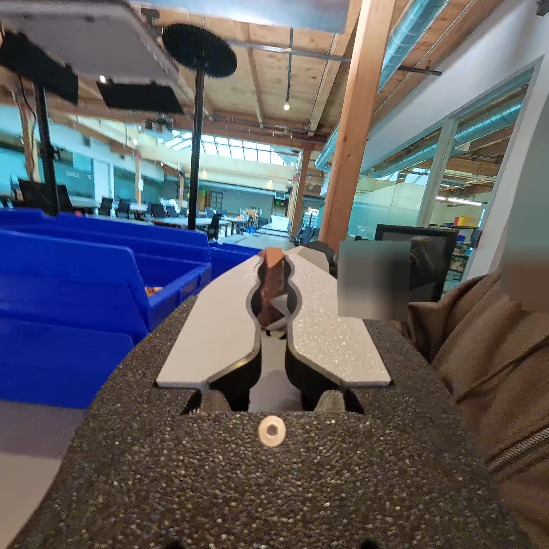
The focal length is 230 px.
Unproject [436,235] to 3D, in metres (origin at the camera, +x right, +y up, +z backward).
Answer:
(0.547, 0.132, -0.777)

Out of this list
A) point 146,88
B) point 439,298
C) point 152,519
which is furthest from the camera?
point 439,298

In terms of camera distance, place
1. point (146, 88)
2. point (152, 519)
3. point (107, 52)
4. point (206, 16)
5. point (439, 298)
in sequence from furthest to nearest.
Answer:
point (206, 16), point (439, 298), point (146, 88), point (107, 52), point (152, 519)

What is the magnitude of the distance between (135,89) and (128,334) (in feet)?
2.44

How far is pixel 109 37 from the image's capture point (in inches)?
18.19

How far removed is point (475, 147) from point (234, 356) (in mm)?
4397

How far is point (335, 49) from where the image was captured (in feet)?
9.38

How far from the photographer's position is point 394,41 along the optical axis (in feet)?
6.45

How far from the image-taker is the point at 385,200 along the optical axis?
3.92m

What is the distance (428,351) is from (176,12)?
4.29m

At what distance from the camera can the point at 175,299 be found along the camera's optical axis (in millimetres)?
261

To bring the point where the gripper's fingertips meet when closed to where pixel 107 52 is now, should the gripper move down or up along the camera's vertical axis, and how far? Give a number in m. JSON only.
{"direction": "up", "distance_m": 0.480}

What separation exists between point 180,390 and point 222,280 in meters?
0.05

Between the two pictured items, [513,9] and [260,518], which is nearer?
[260,518]

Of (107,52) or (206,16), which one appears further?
(206,16)

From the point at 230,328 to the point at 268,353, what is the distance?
1.083 feet

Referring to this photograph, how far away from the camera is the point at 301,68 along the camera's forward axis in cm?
373.6

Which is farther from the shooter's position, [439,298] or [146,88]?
[439,298]

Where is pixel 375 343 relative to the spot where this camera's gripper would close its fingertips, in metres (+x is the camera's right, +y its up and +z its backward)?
(0.033, -0.032, 0.070)

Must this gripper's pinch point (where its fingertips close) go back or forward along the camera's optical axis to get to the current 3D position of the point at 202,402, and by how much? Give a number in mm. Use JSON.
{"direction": "back", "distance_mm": 85}

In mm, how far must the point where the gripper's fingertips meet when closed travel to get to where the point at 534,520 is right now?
268

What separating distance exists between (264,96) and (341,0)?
3.68 meters

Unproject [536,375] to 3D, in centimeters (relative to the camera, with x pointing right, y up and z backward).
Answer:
(24.7, -9.5, -21.7)

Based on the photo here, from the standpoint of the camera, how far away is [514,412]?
21.4cm

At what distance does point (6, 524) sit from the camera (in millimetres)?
153

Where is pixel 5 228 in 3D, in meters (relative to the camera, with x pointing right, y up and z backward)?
(-0.390, 0.066, -0.334)

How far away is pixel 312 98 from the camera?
14.972 feet
